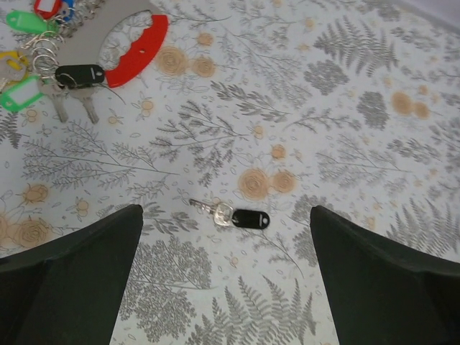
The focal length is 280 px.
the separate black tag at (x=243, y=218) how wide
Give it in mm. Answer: Probably around 20 mm.
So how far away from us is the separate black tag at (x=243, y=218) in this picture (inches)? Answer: The separate black tag at (x=243, y=218) sits about 13.0 in away.
